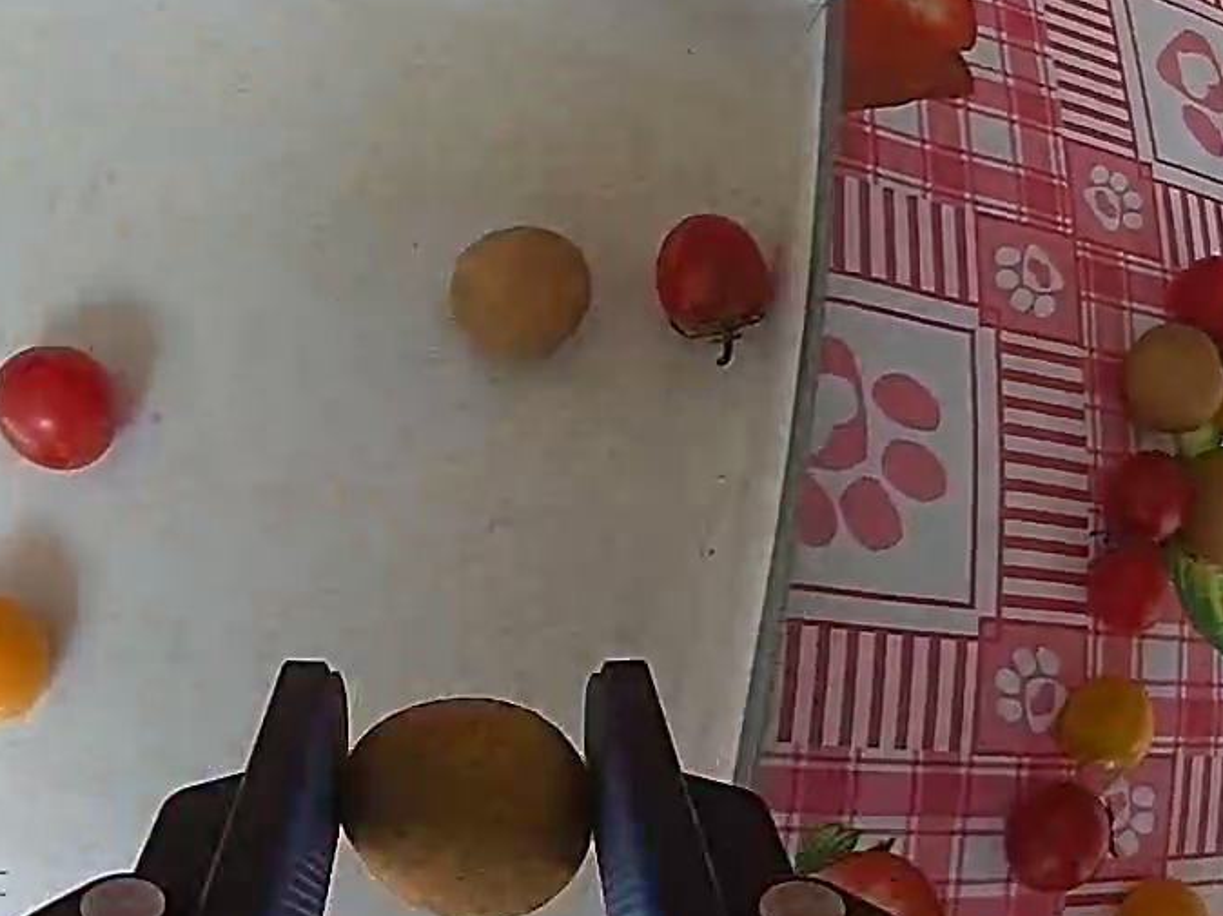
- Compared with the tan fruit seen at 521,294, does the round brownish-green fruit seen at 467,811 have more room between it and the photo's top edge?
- yes
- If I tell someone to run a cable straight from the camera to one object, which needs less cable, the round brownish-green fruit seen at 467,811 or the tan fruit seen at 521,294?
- the round brownish-green fruit
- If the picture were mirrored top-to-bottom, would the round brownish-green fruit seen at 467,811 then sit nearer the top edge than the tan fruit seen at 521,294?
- yes
